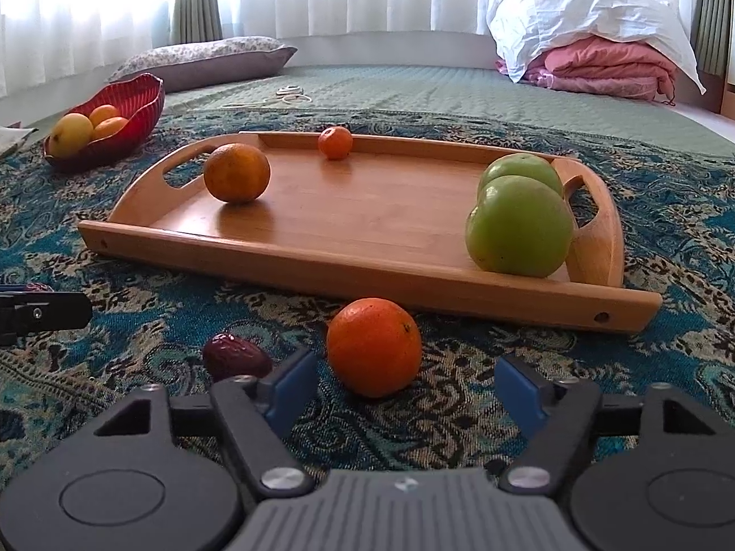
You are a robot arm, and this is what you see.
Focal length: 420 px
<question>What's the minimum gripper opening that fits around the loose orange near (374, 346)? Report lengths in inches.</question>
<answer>1.5 inches</answer>
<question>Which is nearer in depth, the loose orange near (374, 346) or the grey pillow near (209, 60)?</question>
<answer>The loose orange</answer>
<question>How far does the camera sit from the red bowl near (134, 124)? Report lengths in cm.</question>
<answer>46.1 centimetres</answer>
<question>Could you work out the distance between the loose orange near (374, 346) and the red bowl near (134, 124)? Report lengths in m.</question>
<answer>0.514 metres</answer>
